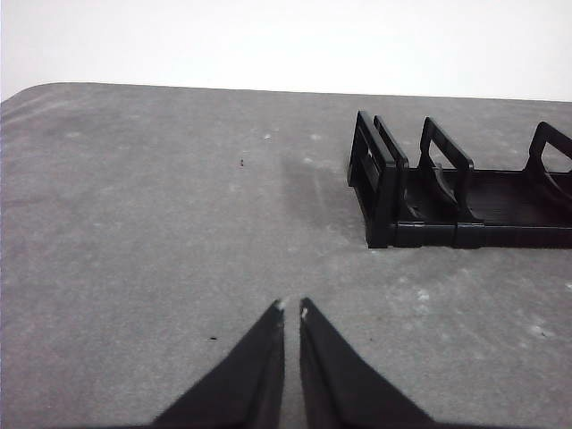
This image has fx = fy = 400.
### By how much does the camera's distance to point column 79, row 43 exceed its distance to point column 290, row 409, in mm? Answer in a sentence.
The camera's distance to point column 79, row 43 is greater than its distance to point column 290, row 409 by 439 millimeters.

### Give the depth of point column 225, row 165 relative to the camera. [mm] Answer in a sentence.
The picture puts point column 225, row 165 at a depth of 458 millimeters.

### Compute the depth of point column 472, row 196 in camera coordinates. [mm] Answer in a sentence.
The z-distance from the camera to point column 472, row 196 is 416 millimeters.

